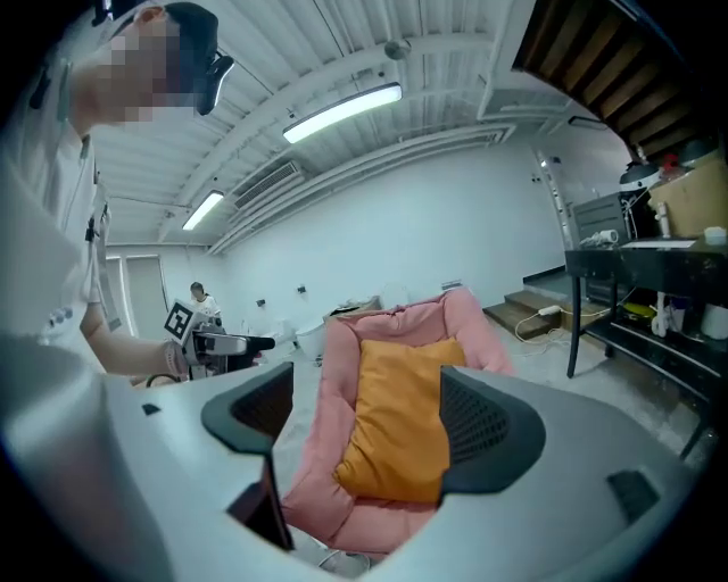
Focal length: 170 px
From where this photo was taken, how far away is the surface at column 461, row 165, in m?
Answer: Estimated at 2.072 m.
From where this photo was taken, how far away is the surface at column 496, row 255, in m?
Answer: Estimated at 2.106 m.
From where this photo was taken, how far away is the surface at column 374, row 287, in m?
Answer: Estimated at 2.662 m.
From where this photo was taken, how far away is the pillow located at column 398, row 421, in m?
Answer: Estimated at 0.391 m.
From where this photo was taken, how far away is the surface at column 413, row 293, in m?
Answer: Estimated at 2.511 m.
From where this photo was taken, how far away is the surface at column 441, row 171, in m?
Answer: Estimated at 2.169 m.
